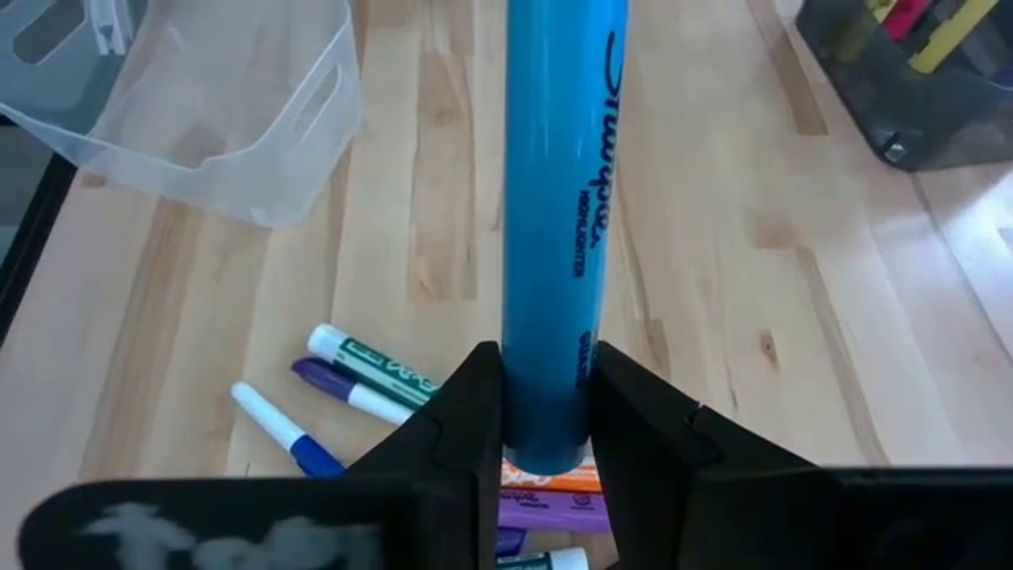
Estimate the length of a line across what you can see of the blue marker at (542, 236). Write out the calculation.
Real size ≈ 1.6 cm
Endpoints: (505, 235), (606, 238)
Size in the image = √((606 - 505)² + (238 - 235)²) = 101 px
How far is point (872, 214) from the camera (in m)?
0.35
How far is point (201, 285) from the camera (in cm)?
31.3
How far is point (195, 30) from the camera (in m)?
0.41
